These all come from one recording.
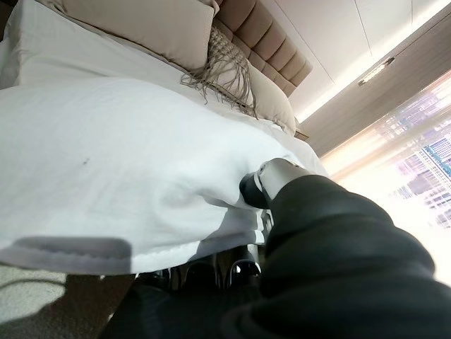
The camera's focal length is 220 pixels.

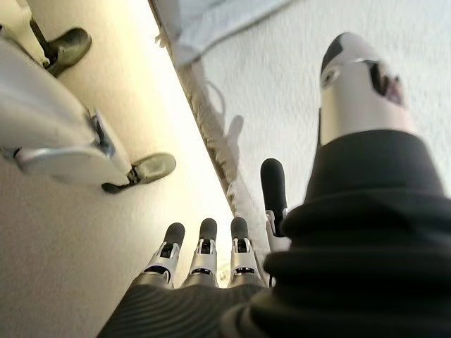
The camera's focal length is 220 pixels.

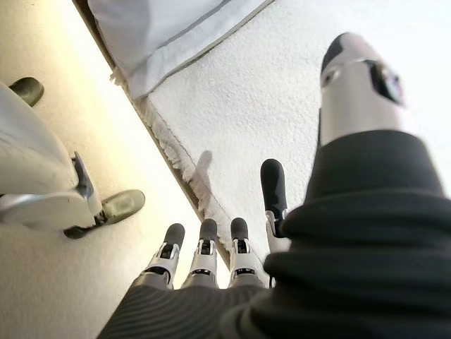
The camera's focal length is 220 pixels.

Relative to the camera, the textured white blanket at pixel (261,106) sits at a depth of 1.2 ft.
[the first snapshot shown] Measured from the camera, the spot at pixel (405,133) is 7.3 ft away.
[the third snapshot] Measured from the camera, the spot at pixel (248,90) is 1.2 ft away.
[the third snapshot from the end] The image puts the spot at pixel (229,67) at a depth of 3.9 ft.
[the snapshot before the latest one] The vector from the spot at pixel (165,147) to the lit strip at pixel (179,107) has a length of 0.4 ft.
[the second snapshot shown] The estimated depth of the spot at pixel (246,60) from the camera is 1.1 ft.
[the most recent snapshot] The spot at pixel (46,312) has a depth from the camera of 1.7 ft.
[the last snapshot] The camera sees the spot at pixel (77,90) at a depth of 2.1 ft.
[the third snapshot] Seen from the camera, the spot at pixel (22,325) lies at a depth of 1.6 ft.
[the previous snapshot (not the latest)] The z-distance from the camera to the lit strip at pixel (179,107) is 2.1 ft.
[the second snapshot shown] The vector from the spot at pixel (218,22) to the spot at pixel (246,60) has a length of 0.2 ft.
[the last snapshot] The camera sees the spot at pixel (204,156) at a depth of 1.3 ft.
